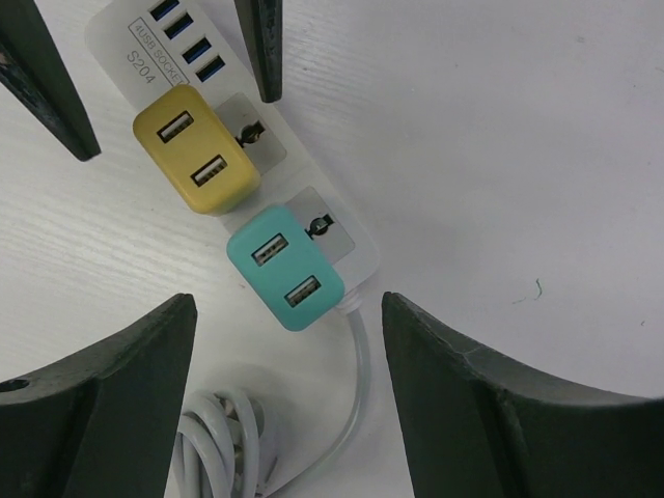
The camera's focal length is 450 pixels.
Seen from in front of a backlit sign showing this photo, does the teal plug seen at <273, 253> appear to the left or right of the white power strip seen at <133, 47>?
right
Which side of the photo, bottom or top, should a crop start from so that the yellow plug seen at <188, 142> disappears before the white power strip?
bottom
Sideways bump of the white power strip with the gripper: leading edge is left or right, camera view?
left
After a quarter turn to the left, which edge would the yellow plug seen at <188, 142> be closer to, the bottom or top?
bottom
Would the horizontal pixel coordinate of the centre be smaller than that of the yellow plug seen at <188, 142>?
no
